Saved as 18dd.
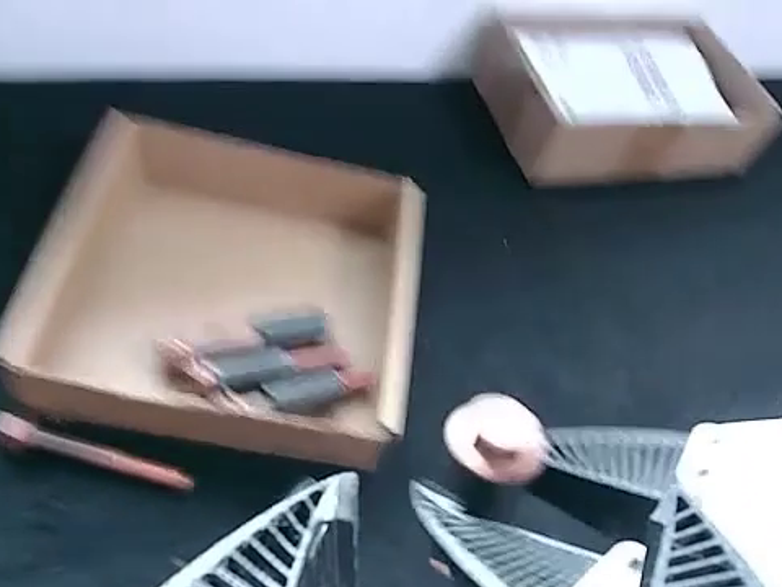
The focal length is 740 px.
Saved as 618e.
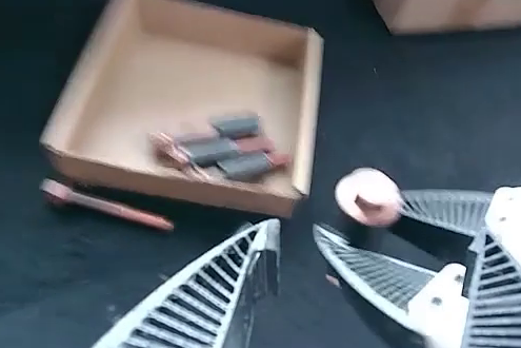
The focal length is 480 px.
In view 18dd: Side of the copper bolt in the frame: left.
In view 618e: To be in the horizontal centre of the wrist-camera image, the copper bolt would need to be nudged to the right.
